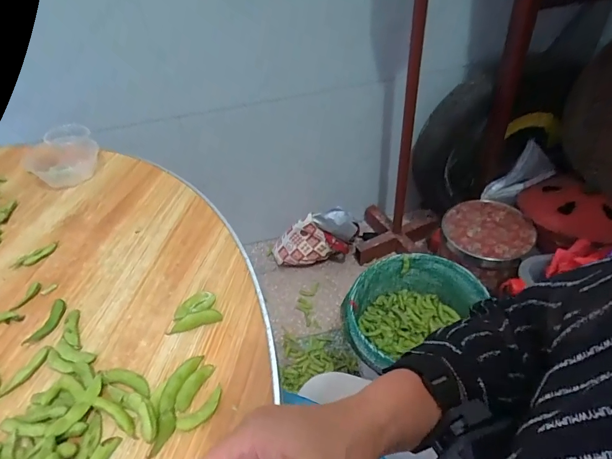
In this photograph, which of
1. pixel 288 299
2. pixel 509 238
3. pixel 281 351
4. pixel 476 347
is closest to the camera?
pixel 476 347

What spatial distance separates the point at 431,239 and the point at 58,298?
1.24 m

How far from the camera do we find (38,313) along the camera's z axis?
0.43 m

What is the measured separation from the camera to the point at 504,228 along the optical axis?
43.27 inches

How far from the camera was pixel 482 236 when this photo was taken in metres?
1.08

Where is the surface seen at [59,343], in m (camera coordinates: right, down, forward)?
(-0.254, 0.117, 0.391)

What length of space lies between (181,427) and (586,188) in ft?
4.08

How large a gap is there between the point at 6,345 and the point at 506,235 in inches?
44.23

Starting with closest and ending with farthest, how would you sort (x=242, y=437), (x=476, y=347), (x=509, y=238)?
(x=242, y=437) → (x=476, y=347) → (x=509, y=238)

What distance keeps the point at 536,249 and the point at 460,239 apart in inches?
7.54

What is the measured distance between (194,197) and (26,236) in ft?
0.79

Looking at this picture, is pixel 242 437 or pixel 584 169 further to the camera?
pixel 584 169

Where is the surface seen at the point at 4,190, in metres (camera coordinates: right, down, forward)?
(-0.504, -0.065, 0.634)

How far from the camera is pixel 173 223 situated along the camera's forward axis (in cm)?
51.8

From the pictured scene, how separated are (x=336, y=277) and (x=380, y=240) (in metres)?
0.21

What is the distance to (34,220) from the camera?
1.854ft

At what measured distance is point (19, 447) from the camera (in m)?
0.32

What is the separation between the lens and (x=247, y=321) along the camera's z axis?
0.39 metres

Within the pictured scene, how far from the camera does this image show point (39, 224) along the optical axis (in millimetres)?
559

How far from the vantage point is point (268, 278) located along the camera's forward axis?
56.16 inches

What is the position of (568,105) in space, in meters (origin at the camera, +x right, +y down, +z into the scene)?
(0.803, -0.378, 1.160)

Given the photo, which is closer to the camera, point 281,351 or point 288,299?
point 281,351
